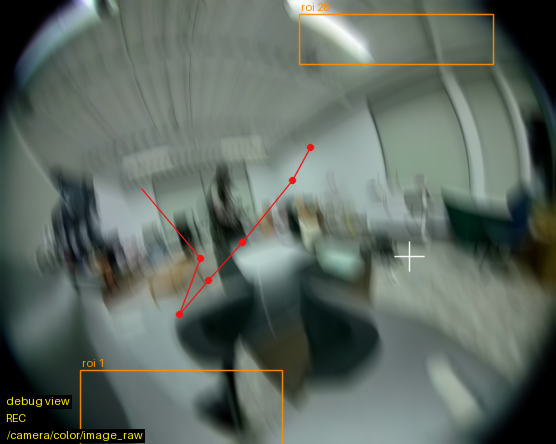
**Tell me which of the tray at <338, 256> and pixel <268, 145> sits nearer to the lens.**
tray at <338, 256>

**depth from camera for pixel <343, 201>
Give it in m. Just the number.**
2.91

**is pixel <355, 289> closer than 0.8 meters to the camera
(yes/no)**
Yes

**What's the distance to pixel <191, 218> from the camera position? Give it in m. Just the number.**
3.70

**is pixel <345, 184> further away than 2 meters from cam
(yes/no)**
Yes

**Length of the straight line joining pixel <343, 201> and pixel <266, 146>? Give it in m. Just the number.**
3.23

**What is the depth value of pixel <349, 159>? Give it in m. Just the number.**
2.58

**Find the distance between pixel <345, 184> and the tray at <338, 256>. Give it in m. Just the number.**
2.98

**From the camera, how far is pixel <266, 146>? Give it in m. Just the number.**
4.26

